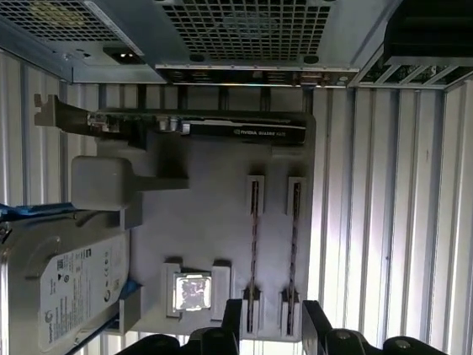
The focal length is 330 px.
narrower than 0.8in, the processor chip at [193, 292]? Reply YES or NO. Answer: NO
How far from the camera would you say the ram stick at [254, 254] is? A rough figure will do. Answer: Depth: 31cm.
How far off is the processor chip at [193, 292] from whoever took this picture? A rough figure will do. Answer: That's 31cm.
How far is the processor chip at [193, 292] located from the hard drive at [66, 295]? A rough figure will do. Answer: About 11cm apart.
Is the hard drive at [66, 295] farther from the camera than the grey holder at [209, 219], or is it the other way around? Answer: Farther: the grey holder
